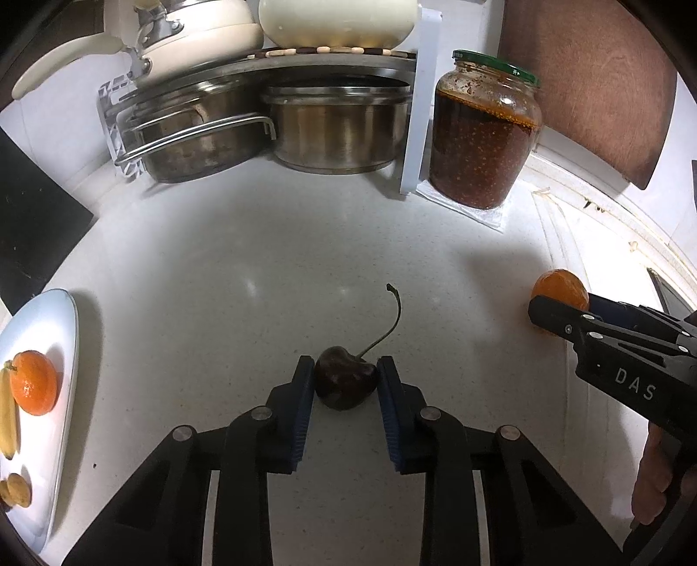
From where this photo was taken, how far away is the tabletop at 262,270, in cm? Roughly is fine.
17 cm.
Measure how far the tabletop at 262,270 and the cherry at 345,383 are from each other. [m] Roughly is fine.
0.10 m.
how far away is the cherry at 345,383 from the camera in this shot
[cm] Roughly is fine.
11 cm.
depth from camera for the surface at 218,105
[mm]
204 mm.
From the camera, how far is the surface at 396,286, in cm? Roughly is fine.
17 cm.
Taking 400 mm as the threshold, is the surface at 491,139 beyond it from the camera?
No.
